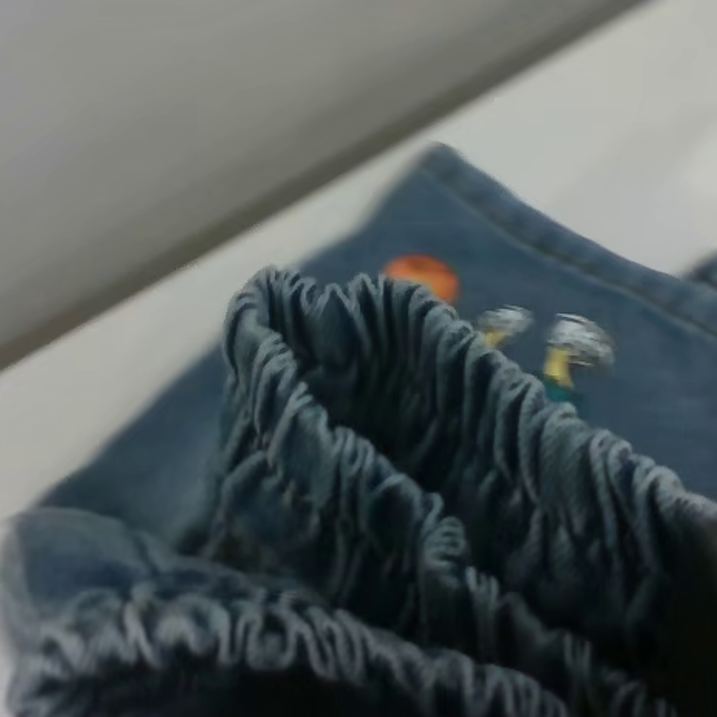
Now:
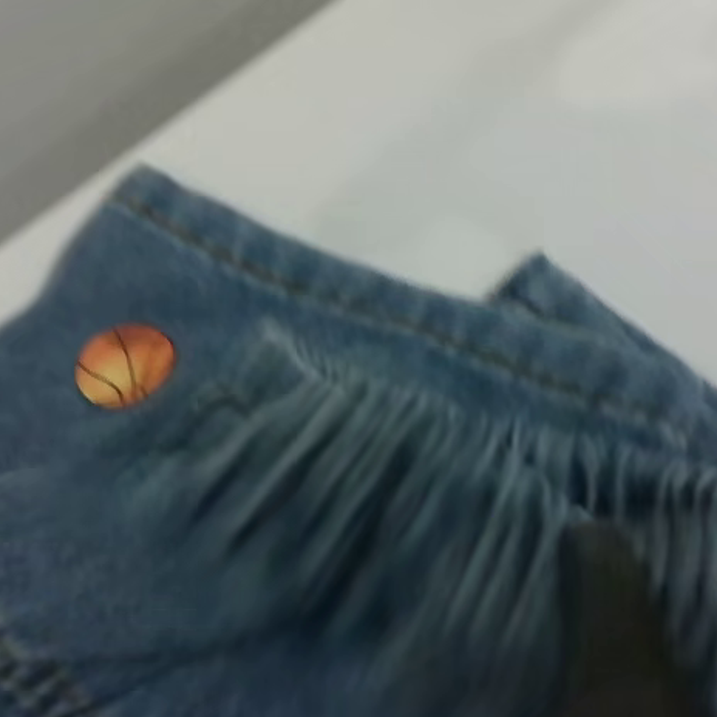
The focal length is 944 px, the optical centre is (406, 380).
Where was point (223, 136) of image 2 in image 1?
[479, 133]
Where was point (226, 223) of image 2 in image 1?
[477, 200]
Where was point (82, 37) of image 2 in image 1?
[373, 37]
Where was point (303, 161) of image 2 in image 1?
[540, 161]
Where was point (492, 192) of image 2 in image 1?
[680, 206]
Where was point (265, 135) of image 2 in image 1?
[511, 136]
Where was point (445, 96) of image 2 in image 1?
[650, 126]
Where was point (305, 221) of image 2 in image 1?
[538, 208]
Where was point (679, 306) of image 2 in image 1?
out of view
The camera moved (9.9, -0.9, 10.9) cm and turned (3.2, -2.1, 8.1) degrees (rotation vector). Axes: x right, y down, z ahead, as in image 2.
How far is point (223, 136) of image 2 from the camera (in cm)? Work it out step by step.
Match in image 1: (479, 133)
Lens distortion: small
Corrected for the turn = (479, 133) rotated by (-3.2, 2.1, -8.1) degrees = (481, 178)
Disparity in x = 481 − 223 = 258 px
Pixels from centre = 481 − 406 = 75 px
Depth = (focal length × move right − pixels from centre × move ahead) / disparity = (944 × 9.9 − 75 × 10.9) / 258 = (9345.6 − 817.5) / 258 = 8528.1 / 258 = 33.1 cm
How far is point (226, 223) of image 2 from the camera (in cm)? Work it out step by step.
Match in image 1: (477, 200)
Lens distortion: small
Corrected for the turn = (477, 200) rotated by (-3.2, 2.1, -8.1) degrees = (489, 243)
Disparity in x = 489 − 226 = 263 px
Pixels from centre = 489 − 406 = 83 px
Depth = (focal length × move right − pixels from centre × move ahead) / disparity = (944 × 9.9 − 83 × 10.9) / 263 = (9345.6 − 904.7) / 263 = 8440.9 / 263 = 32.1 cm
